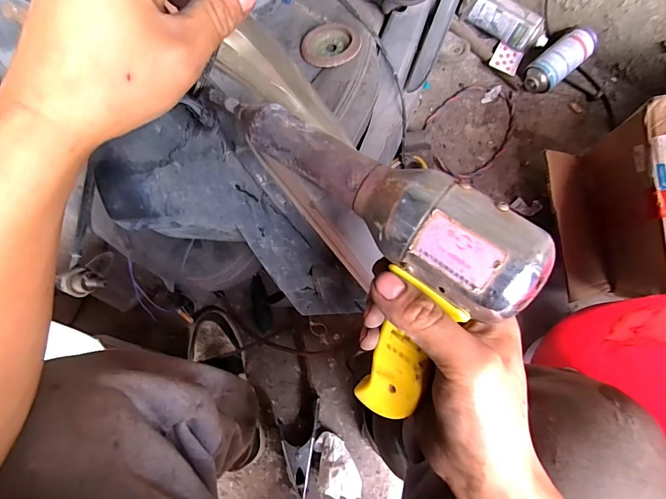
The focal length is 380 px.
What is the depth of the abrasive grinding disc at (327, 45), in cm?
50.9
